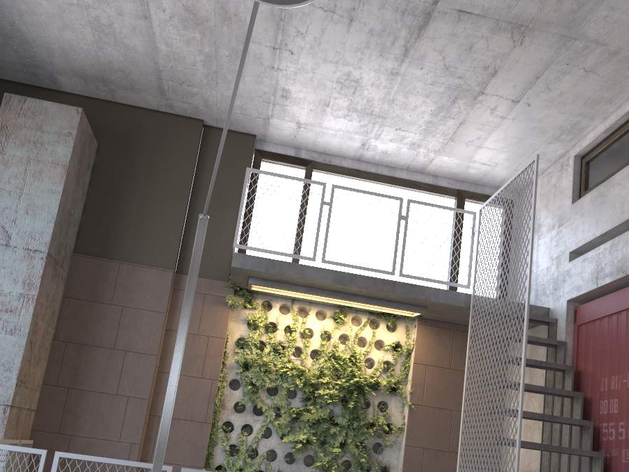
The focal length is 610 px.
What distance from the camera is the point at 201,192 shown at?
7724mm

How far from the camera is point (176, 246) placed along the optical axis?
24.0 feet

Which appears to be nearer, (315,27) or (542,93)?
(315,27)

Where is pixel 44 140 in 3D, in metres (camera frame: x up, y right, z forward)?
(0.98, -2.83, 6.67)

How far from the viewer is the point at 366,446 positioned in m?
7.08

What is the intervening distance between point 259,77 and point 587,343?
14.7 ft

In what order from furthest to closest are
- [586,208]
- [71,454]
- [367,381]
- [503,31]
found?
[367,381] > [586,208] > [503,31] > [71,454]

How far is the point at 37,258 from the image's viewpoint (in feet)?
20.5

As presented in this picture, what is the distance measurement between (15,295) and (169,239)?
6.07 feet

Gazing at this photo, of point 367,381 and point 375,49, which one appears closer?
point 375,49

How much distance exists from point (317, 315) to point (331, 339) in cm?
41

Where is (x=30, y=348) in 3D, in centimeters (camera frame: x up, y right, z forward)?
(-114, -287, 611)

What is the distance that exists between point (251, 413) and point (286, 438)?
20.5 inches

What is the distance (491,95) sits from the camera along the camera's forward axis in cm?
661

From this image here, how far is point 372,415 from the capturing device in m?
7.22

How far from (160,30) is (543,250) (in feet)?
16.2

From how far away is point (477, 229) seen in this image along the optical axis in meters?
6.99

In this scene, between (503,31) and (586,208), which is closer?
(503,31)

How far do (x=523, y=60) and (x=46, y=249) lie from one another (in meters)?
5.03

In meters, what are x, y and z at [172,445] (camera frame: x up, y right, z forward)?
(-2.35, -1.62, 6.66)

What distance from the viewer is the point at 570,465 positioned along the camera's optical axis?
228 inches

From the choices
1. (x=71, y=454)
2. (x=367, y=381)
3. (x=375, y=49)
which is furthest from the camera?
(x=367, y=381)

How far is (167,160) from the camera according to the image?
767 centimetres
